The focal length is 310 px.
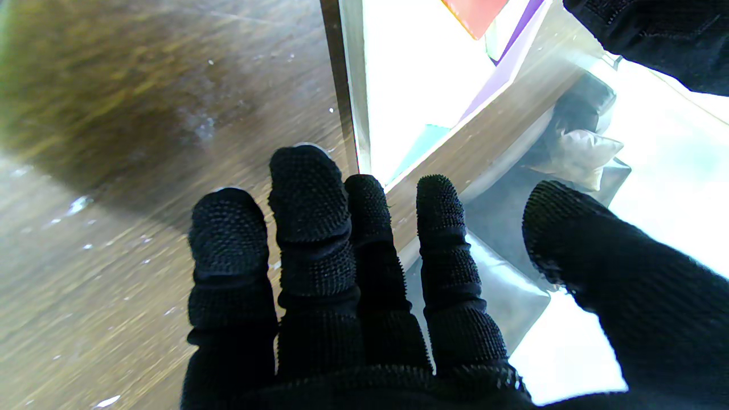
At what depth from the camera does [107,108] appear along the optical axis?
0.225ft

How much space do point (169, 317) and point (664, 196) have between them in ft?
2.788

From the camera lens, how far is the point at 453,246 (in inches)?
4.37

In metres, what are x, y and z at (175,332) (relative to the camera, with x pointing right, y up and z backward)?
(-0.096, -0.064, -0.151)

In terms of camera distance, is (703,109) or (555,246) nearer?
(555,246)

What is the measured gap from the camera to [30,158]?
0.210ft

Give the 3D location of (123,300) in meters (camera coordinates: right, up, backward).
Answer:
(-0.090, -0.036, -0.111)

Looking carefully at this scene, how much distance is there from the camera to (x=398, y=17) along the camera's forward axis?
0.106 m

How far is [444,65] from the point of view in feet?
0.504

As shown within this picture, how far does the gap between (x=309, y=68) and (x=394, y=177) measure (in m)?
0.115

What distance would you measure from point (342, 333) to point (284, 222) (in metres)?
0.028

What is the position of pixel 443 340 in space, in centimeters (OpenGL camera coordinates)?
(2.3, -4.4, -9.8)

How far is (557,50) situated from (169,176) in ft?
1.330

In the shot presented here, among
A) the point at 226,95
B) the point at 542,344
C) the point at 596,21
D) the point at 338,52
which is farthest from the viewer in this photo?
the point at 542,344

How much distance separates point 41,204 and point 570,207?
0.122 metres

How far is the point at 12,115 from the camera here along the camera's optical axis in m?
0.058

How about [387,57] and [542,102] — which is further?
[542,102]

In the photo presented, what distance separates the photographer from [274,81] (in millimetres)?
97

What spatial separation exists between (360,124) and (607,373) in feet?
1.725

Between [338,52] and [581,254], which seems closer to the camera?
[581,254]

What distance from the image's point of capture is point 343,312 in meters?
0.073

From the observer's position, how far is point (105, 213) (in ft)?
0.277

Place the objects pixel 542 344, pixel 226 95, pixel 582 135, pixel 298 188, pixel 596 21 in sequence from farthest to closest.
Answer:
pixel 582 135
pixel 542 344
pixel 596 21
pixel 226 95
pixel 298 188
